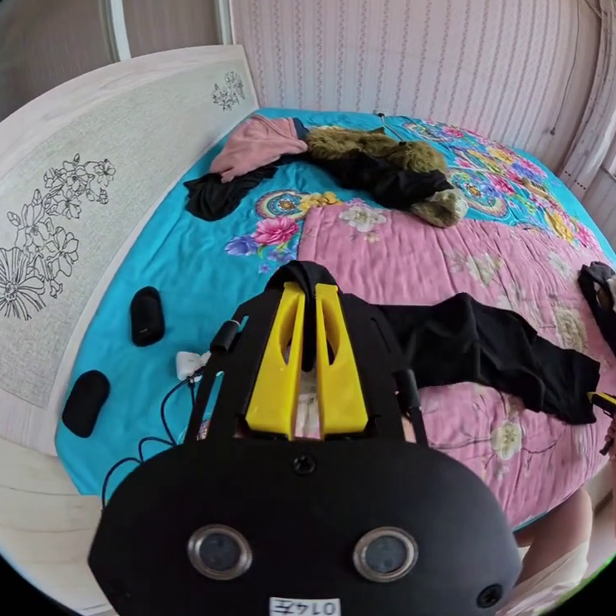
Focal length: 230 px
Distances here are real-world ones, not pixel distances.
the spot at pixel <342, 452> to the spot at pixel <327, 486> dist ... 0.009 m
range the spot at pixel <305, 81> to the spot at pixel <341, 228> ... 1.445 m
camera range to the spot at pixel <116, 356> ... 0.432 m
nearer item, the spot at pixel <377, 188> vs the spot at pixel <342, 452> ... The spot at pixel <342, 452>
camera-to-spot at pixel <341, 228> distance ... 0.633 m
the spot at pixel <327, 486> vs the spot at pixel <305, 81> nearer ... The spot at pixel <327, 486>
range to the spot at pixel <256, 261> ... 0.583 m
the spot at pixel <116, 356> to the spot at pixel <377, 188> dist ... 0.874 m
